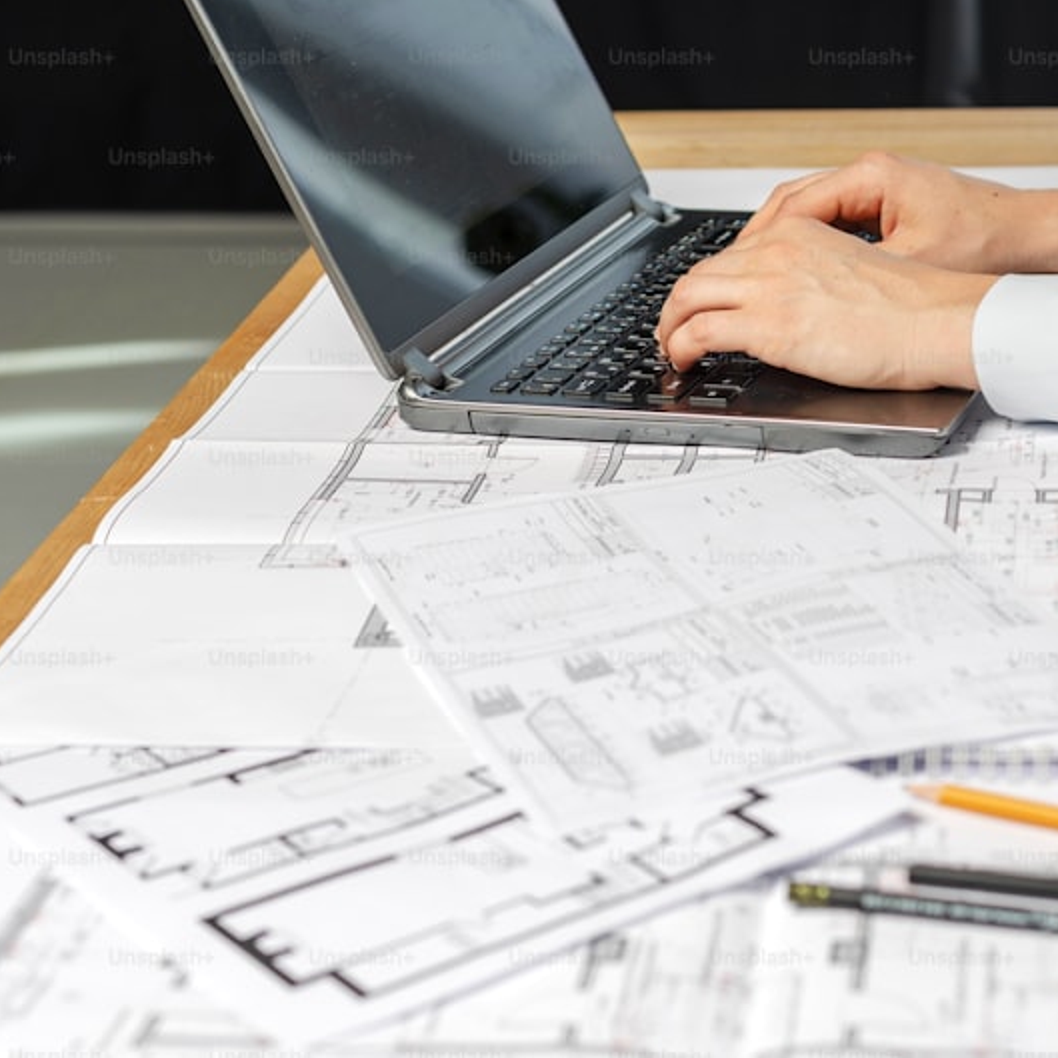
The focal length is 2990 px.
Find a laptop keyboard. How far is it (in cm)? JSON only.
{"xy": [631, 347], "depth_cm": 117.7}
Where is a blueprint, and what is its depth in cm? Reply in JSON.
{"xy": [1051, 511], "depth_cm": 103.3}
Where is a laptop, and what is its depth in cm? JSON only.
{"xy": [469, 155], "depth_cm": 123.5}
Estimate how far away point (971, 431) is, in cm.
111.6
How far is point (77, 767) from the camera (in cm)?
88.1
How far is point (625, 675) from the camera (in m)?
0.92
